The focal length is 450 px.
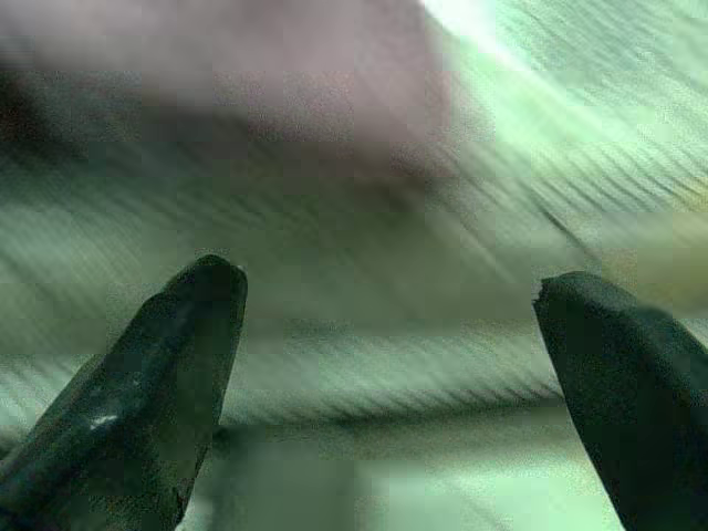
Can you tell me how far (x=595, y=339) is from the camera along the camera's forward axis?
78mm

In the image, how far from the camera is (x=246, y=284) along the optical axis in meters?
0.104

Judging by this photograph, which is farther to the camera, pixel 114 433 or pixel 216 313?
pixel 216 313

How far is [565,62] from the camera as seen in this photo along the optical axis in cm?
12.3

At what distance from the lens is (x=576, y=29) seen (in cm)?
12.4

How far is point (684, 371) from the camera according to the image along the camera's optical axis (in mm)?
61

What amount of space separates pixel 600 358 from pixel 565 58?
0.285 feet

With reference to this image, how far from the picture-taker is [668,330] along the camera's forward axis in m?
0.069

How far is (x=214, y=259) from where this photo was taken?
0.097 meters

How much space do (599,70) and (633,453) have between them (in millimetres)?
102

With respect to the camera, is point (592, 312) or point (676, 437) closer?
point (676, 437)

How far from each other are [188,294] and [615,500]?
7.7 centimetres

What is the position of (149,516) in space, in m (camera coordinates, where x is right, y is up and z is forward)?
(-0.028, -0.035, 0.063)

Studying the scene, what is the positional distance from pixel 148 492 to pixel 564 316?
0.078 metres

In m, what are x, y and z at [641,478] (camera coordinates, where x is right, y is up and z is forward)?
(0.043, -0.032, 0.067)

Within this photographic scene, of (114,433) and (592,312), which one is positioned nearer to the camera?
(114,433)

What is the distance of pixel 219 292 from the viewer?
8.3cm

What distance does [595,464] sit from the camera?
79 millimetres

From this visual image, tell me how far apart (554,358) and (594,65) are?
0.083 meters

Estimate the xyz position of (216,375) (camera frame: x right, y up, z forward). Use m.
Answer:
(-0.025, -0.020, 0.082)

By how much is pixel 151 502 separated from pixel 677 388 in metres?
0.073
